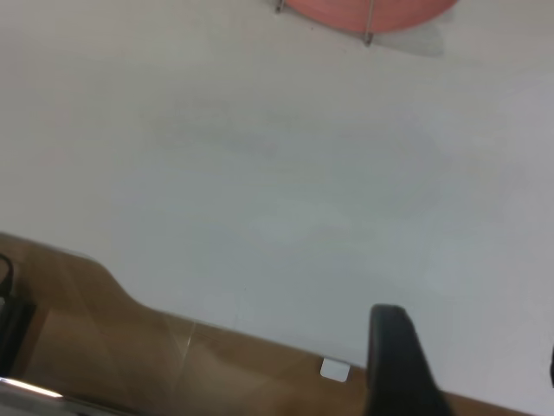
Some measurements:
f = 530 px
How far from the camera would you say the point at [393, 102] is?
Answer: The distance from the camera to the point at [393, 102] is 45.1 centimetres.
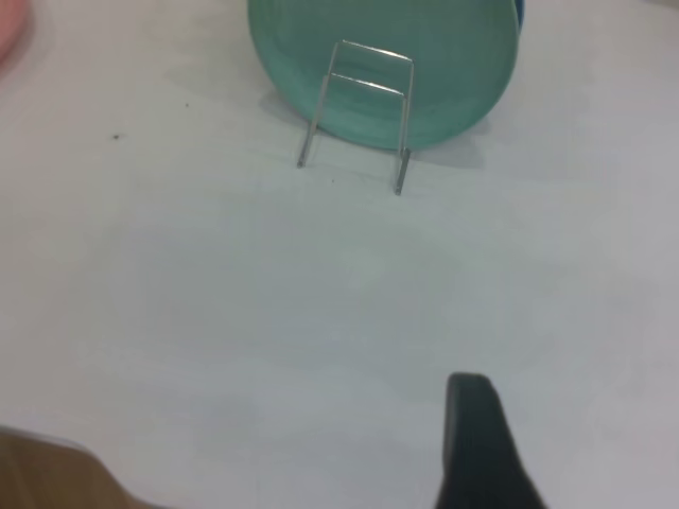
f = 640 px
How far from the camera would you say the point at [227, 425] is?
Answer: The distance from the camera to the point at [227, 425] is 42.2 centimetres.
